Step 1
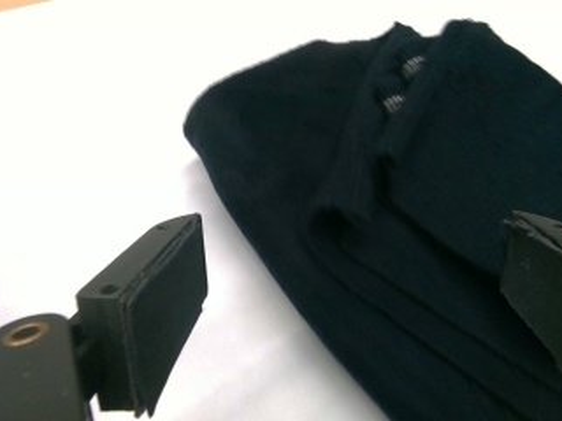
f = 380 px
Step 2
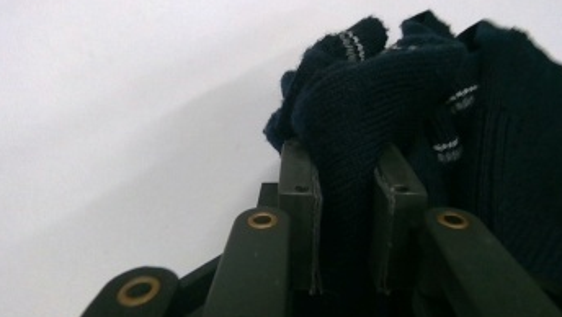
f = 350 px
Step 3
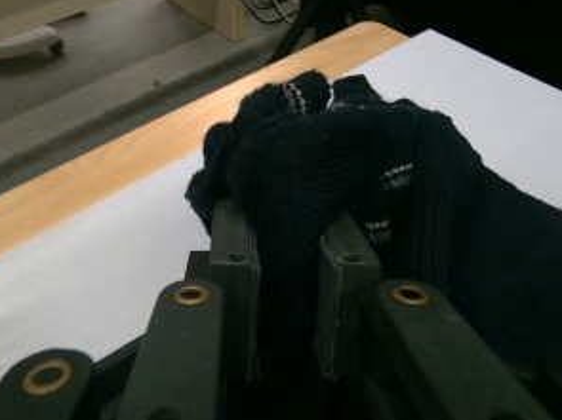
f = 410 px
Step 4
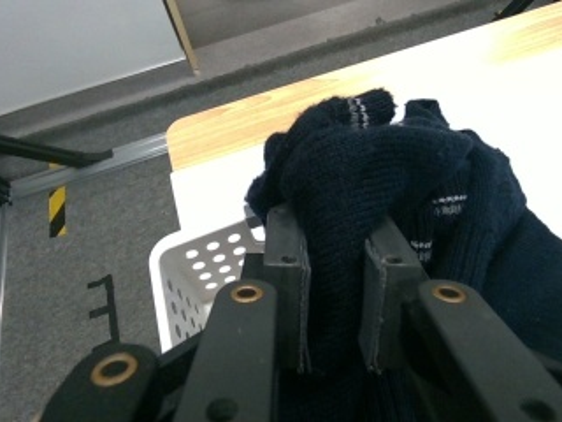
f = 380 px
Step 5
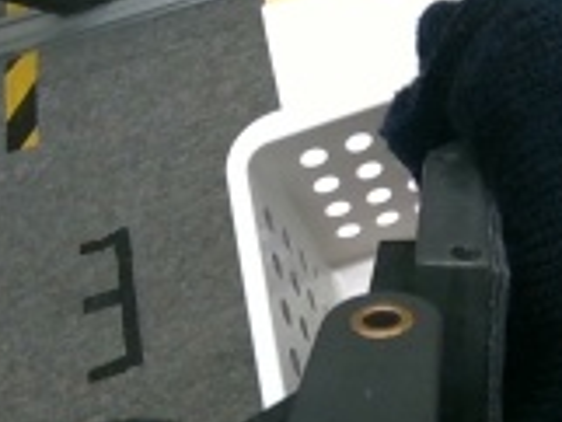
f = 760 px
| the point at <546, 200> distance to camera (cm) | 9 |
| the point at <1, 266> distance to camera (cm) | 114 |
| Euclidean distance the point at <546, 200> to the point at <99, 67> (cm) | 123 |
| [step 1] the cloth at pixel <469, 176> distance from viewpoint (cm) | 18 |
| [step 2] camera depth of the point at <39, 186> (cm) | 17 |
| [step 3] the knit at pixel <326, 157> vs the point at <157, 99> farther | point at <157, 99> |
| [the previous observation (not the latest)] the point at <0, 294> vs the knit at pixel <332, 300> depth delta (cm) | 95 |
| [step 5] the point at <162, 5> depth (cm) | 128 |
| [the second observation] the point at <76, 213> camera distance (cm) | 17 |
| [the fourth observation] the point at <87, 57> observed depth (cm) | 123 |
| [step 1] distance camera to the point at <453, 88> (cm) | 19 |
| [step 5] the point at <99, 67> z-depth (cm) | 126 |
